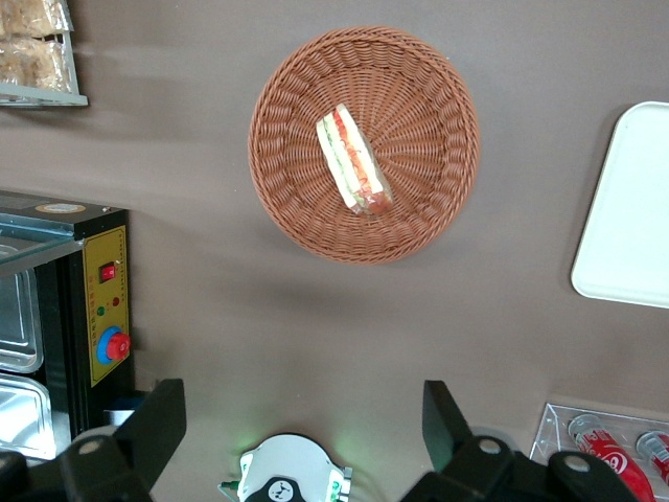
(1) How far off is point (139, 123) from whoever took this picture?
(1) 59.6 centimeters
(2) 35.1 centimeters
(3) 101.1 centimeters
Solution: 1
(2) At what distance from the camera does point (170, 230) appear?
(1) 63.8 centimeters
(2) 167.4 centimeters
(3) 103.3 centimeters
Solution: 1
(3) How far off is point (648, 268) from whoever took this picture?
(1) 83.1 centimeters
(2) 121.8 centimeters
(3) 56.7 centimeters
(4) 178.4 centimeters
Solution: 3
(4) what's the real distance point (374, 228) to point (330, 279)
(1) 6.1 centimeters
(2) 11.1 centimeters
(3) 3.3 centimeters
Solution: 2
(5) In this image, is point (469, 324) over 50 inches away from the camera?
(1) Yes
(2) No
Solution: 2
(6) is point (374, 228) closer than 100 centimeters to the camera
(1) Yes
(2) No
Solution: 1
